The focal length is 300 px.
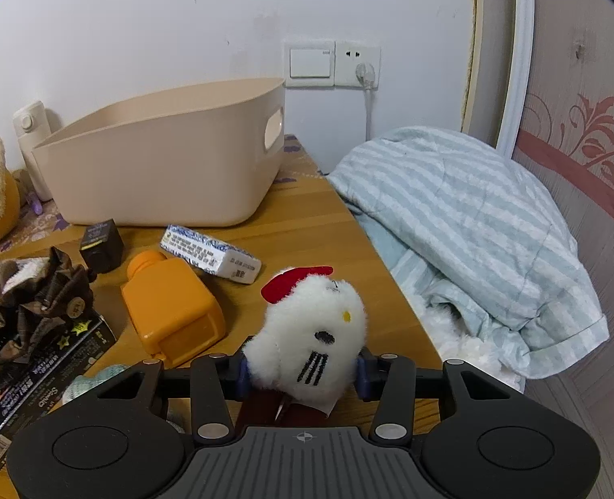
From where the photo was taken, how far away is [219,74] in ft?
1.378

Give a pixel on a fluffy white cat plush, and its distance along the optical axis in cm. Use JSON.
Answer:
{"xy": [314, 329], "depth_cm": 11.2}

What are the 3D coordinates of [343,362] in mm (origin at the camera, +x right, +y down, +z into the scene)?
(14, 43, 110)

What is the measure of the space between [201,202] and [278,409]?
200mm

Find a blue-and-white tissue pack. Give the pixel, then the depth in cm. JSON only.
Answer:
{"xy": [212, 253], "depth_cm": 18.7}

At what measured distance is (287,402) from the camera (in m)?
0.106

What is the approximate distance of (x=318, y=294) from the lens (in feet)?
0.399

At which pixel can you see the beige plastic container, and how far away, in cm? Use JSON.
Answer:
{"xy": [164, 160], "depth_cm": 22.1}

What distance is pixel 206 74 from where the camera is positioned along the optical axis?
41.3 centimetres

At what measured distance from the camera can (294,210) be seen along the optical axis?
1.003 feet

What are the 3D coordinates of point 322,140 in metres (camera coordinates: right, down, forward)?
(0.030, -0.205, 0.538)

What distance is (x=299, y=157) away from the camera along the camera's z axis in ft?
1.374

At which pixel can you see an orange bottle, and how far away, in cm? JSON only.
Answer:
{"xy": [173, 305], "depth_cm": 15.7}

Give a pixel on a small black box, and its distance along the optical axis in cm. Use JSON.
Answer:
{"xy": [102, 245], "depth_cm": 21.9}

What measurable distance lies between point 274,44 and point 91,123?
1.019 feet

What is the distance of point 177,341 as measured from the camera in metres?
0.154

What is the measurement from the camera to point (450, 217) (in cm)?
29.7

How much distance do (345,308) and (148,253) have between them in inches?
6.02

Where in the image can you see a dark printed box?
(44, 378)

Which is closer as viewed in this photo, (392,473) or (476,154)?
(392,473)

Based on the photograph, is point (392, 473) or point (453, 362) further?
point (453, 362)

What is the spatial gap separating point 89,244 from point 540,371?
423 mm

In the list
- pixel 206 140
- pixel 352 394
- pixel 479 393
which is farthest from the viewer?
pixel 206 140
